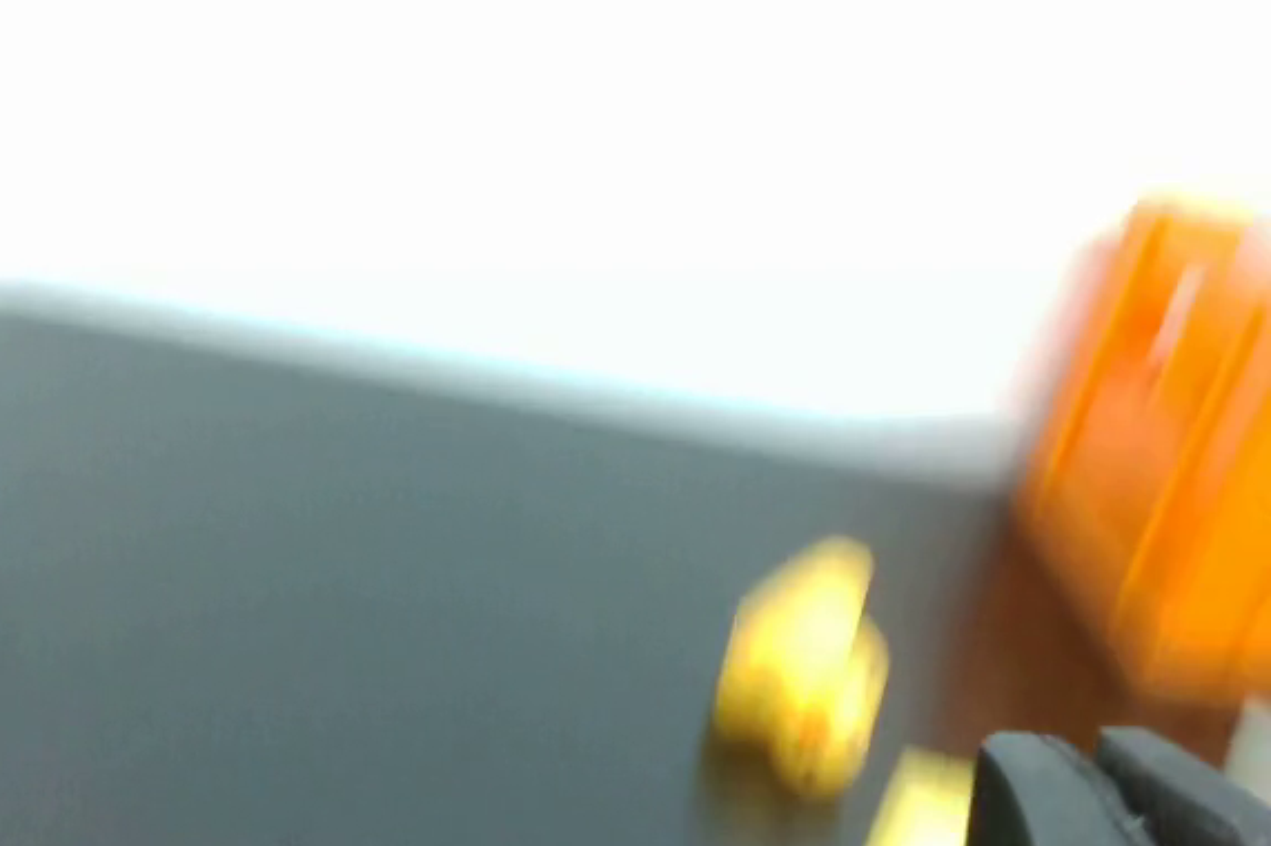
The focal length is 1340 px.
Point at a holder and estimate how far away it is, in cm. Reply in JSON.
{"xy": [1171, 477], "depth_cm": 48.3}
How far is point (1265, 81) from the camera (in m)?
0.554
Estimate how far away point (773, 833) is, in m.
0.377
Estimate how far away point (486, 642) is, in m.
0.426
